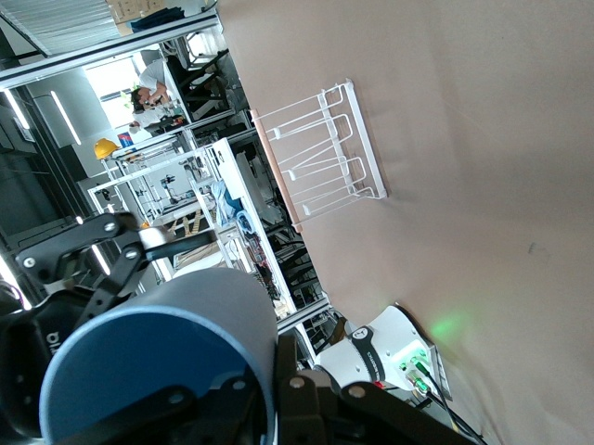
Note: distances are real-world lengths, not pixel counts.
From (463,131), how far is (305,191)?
49.3 centimetres

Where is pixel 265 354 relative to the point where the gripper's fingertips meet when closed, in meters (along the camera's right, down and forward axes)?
(-0.002, -0.011, -0.031)

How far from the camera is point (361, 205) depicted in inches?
33.32

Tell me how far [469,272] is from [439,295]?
0.132 m

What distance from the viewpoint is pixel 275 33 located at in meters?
0.886

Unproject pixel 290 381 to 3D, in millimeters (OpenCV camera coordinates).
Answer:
(-3, 52, 119)

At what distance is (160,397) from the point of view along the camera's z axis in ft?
0.355

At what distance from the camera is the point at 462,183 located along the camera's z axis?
0.502 meters

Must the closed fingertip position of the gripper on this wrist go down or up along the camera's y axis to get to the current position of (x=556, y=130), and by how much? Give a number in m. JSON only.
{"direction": "up", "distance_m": 0.152}

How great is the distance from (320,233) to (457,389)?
2.101 ft

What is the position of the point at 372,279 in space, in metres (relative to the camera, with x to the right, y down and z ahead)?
(0.201, 0.153, 0.988)

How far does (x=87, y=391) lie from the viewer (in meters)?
0.144

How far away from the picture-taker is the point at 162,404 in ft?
0.344

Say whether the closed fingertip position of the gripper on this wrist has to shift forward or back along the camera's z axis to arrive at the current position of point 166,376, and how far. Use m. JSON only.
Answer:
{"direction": "forward", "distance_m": 0.022}

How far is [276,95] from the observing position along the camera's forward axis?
107.6cm

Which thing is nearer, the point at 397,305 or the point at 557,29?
the point at 557,29

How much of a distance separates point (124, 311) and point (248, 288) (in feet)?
0.196

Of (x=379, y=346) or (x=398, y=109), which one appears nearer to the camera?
(x=398, y=109)

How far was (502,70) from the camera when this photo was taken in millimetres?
376

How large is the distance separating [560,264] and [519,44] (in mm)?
247

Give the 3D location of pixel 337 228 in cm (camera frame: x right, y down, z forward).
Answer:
(11.3, 1.4, 107.4)

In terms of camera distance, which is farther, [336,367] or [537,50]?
[336,367]

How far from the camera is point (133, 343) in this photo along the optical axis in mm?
173

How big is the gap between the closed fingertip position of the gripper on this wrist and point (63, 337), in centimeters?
15.7

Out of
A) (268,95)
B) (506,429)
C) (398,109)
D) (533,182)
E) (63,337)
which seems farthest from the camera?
(268,95)

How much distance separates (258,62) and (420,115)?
29.04 inches

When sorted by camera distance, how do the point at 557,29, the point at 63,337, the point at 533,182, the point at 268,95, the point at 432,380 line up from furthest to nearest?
the point at 268,95
the point at 432,380
the point at 533,182
the point at 557,29
the point at 63,337
